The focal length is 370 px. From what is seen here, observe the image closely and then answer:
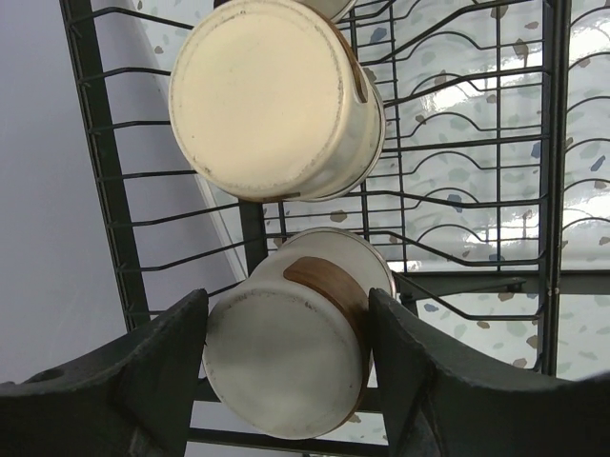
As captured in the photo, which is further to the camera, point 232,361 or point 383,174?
point 383,174

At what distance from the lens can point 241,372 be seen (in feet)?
0.458

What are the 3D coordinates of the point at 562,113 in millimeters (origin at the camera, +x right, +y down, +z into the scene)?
(90, -42, 132)

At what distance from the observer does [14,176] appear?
270 mm

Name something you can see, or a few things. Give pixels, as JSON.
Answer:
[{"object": "brown band", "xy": [329, 283]}]

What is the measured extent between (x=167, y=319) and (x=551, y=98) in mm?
151

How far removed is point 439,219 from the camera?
376 mm

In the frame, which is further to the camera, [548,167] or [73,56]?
[73,56]

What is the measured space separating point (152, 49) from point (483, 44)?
0.349m

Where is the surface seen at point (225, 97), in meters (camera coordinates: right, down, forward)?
(-0.028, -0.044, 0.120)

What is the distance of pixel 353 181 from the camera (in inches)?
6.97

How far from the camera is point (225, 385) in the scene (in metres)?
0.142

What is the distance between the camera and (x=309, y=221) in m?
0.420

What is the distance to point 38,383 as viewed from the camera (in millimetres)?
66

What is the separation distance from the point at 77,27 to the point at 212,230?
304 millimetres

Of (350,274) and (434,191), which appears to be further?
(434,191)

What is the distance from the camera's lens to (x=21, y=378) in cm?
23.6

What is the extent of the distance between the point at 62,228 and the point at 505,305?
1.396 ft
